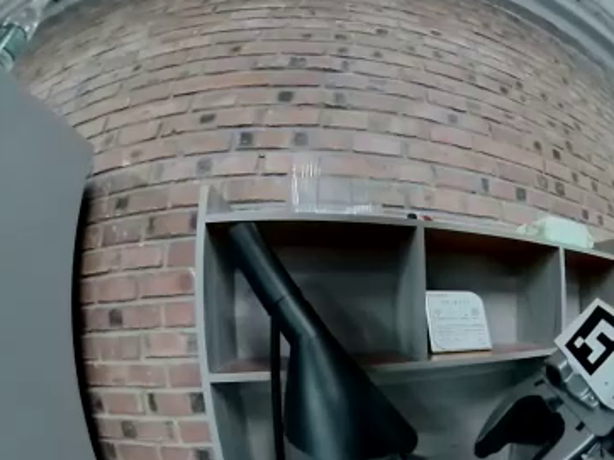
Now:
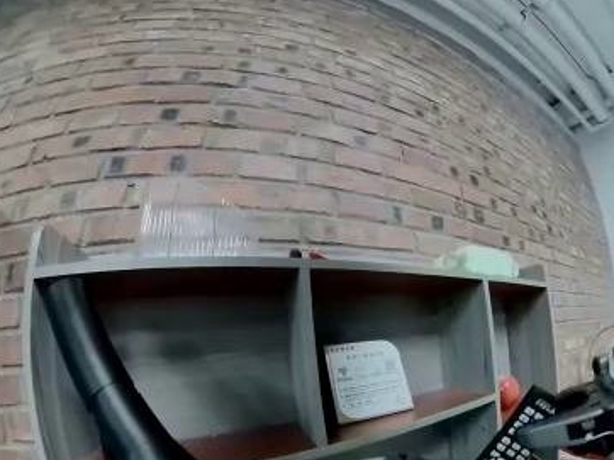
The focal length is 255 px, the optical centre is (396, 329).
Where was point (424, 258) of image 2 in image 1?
[508, 226]
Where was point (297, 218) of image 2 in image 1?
[402, 187]
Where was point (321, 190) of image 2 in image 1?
[421, 164]
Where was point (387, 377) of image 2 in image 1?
[472, 321]
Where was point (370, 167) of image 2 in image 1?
[461, 142]
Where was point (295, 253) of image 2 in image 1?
[411, 215]
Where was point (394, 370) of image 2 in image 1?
[478, 317]
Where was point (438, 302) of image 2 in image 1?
[518, 265]
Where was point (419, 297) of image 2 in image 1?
[502, 260]
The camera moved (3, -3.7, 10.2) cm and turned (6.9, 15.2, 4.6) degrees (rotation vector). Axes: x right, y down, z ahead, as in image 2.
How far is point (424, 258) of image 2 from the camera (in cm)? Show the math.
Match in image 1: (508, 226)
Lens distortion: too large to triangulate
Depth ≈ 55.4 cm
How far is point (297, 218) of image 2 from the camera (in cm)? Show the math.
Match in image 1: (402, 187)
Lens distortion: too large to triangulate
Depth ≈ 41.4 cm
